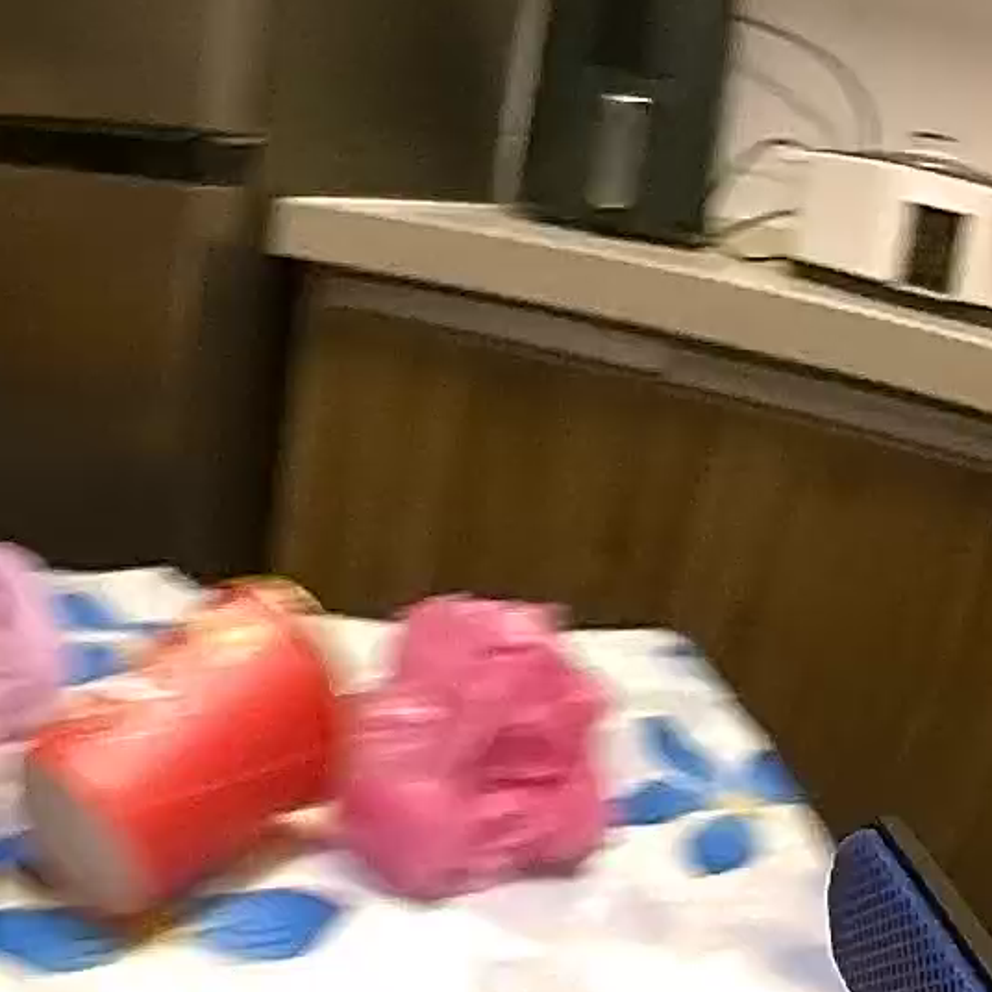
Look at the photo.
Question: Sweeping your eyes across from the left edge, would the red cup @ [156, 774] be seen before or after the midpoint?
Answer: before

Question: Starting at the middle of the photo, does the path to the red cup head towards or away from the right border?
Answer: away from

